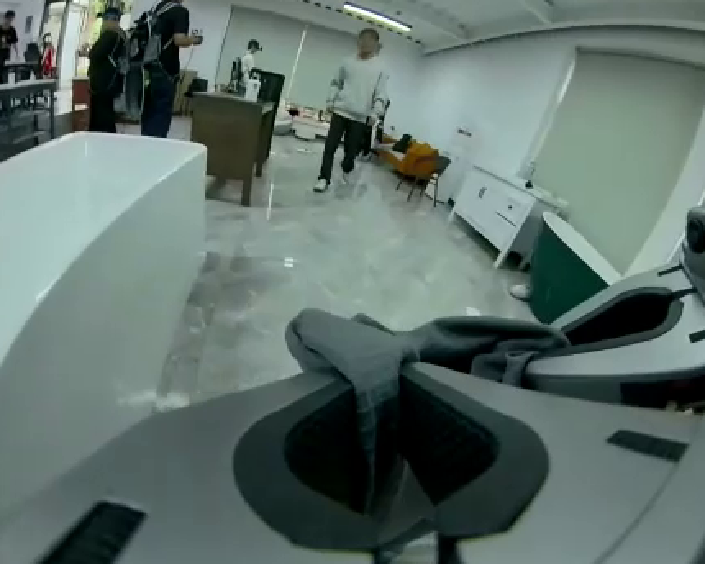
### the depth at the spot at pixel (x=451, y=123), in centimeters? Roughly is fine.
roughly 339 cm

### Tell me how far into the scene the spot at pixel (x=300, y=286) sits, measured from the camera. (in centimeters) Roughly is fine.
roughly 127 cm

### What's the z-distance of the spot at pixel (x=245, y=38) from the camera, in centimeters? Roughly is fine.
roughly 340 cm

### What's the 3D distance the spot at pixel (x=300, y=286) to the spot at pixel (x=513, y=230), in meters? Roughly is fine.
roughly 1.98 m

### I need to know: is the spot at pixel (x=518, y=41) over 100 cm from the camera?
yes

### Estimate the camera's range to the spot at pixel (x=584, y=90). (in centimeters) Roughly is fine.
roughly 146 cm

